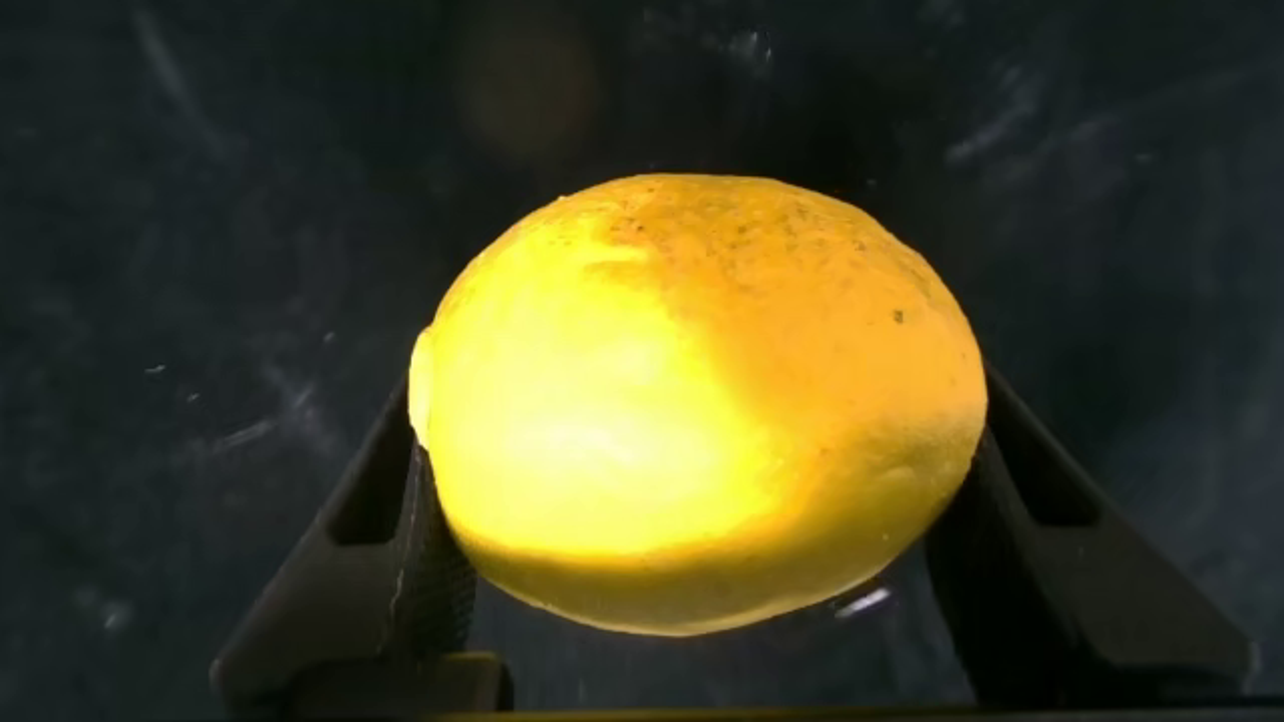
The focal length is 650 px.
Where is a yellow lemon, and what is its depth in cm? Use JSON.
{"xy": [697, 380], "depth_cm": 6.5}
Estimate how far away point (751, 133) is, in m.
0.134
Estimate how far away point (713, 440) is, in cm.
6.4
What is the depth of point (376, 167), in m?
0.118
